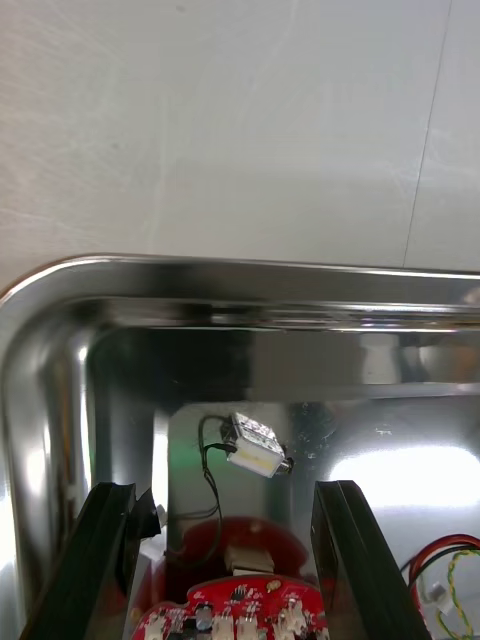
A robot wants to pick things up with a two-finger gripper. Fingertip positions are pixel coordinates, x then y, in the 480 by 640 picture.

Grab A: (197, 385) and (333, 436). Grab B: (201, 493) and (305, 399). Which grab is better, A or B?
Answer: B

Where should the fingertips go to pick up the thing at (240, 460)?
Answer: [[232, 479], [271, 408]]

